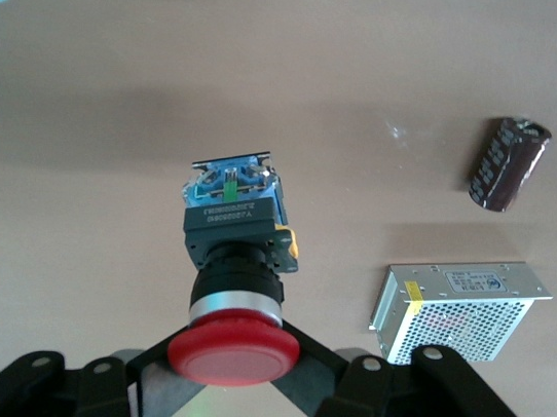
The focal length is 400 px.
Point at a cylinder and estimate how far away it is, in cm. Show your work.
Location: (520, 140)
Edges: (485, 208), (530, 121)
Size in the image = √((530 - 485)² + (208 - 121)²) = 98 px
Real size ≈ 6.5 cm
Distance = focal length · real size / size in the image = 400 · 6.5 / 98 = 26.5 cm
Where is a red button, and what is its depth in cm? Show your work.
Location: (235, 347)
Edges: (169, 347), (299, 347)
Size in the image = 299 - 169 = 130 px
Real size ≈ 3.8 cm
Distance = focal length · real size / size in the image = 400 · 3.8 / 130 = 11.7 cm
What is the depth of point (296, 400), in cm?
9.0
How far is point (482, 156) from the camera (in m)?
0.28
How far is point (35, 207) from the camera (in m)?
0.29
